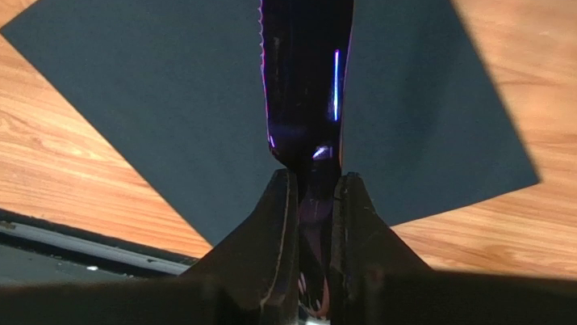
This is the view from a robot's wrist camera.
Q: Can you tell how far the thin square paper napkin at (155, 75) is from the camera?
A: That's 0.260 meters.
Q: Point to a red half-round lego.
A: The camera can't see the red half-round lego from here.
